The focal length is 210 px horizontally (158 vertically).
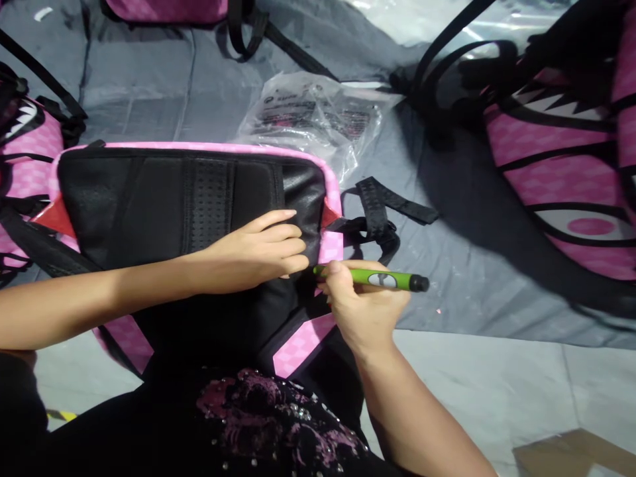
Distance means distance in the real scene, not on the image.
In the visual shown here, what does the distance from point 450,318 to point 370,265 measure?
23.8cm

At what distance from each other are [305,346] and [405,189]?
0.366 meters

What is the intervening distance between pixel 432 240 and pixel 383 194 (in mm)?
124

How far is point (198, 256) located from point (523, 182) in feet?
1.622

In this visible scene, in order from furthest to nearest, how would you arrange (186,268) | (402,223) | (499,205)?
(499,205)
(402,223)
(186,268)

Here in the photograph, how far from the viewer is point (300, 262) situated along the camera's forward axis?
21.7 centimetres

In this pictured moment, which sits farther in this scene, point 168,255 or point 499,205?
point 499,205

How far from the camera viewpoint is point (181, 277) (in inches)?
6.57

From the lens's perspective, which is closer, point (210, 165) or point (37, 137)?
point (210, 165)

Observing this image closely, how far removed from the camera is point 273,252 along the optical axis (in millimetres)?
198

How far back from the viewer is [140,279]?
0.494ft

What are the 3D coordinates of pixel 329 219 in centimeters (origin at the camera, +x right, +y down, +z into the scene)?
(1.1, -3.0, 26.9)

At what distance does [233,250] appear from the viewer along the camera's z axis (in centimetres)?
18.7

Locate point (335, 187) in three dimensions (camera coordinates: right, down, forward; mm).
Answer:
(17, -80, 270)

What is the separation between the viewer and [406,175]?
44.2 cm

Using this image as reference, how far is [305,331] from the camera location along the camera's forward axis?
0.939 feet

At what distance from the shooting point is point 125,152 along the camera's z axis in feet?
0.472

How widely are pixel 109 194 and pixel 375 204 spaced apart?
0.323m

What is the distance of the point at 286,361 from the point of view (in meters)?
0.283

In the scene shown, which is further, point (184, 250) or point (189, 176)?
point (184, 250)

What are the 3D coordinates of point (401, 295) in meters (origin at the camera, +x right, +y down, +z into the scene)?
(0.069, 0.069, 0.231)

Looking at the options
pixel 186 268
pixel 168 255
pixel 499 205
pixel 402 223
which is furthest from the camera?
pixel 499 205

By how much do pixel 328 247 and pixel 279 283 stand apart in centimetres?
8.8
